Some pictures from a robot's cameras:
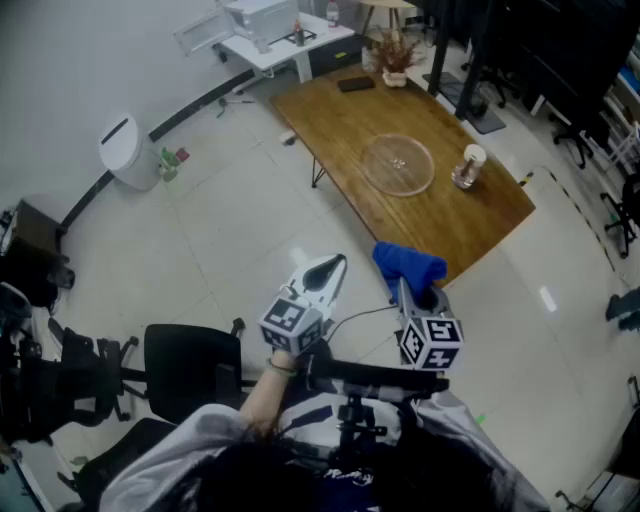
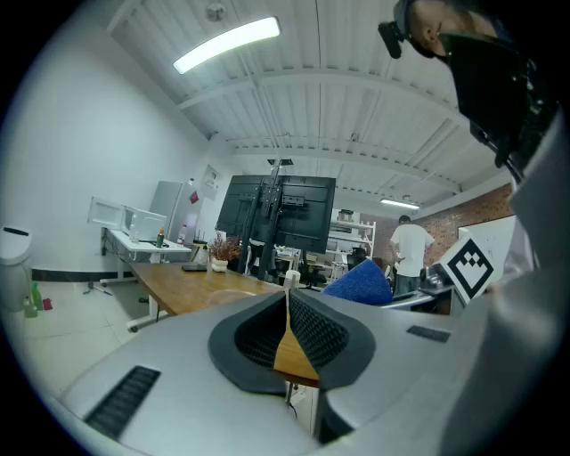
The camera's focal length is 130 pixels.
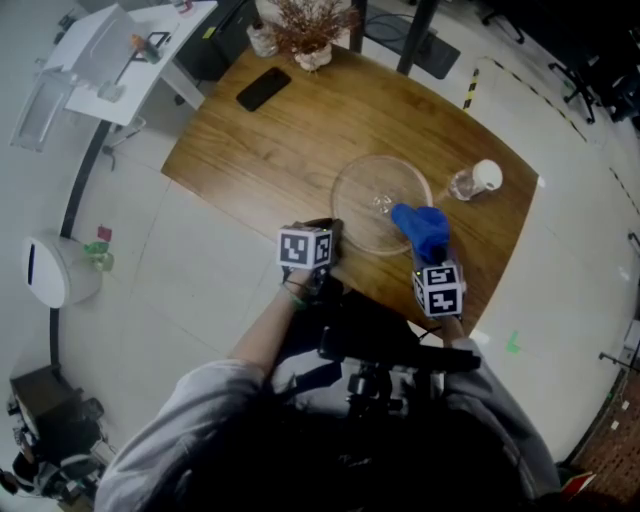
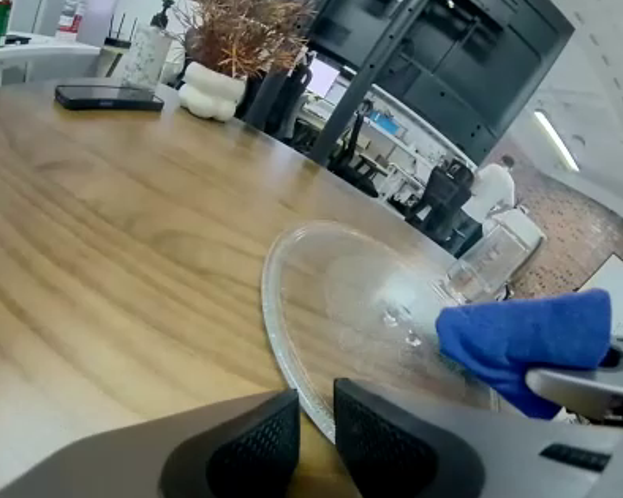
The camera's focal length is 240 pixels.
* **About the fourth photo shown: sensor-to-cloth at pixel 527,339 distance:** 14 centimetres
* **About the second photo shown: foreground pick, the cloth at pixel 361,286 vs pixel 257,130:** the cloth at pixel 361,286
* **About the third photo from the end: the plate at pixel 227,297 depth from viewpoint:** 51 centimetres
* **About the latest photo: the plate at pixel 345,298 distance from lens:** 18 centimetres
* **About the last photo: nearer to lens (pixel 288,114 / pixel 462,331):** pixel 462,331
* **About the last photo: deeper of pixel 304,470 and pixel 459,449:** pixel 304,470
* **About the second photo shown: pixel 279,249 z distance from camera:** 316 centimetres
